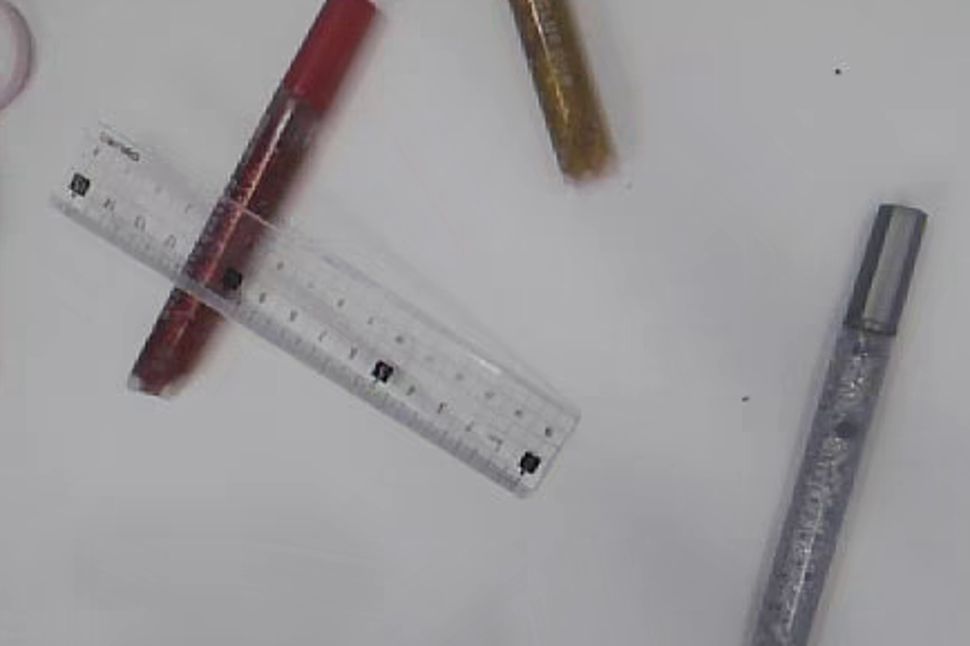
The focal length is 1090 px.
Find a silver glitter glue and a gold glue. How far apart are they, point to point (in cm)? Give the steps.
Silver glitter glue: pixel (834, 441), depth ≈ 28.8 cm
Gold glue: pixel (555, 61), depth ≈ 29.0 cm
Gap in the image plane ≈ 12.4 cm
Depth gap = 29.0 - 28.8 = 0.2 cm
Distance = √(gap in the image plane² + depth gap²) = √(12.4² + 0.2²) = 12.4 cm
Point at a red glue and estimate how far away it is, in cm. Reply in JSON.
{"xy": [253, 186], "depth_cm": 31.0}
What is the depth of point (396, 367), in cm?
31.4
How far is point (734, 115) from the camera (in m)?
0.294
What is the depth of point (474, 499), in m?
0.320
